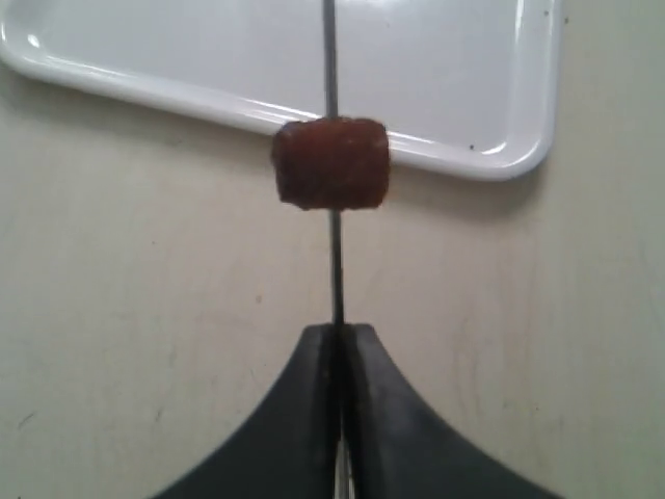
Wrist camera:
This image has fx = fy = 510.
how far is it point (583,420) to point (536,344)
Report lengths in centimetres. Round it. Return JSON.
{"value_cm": 3}
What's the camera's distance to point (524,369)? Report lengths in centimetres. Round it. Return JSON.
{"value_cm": 20}
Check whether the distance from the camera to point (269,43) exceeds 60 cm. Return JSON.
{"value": false}
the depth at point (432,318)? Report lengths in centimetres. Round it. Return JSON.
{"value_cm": 20}
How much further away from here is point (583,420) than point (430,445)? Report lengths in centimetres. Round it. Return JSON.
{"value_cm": 12}
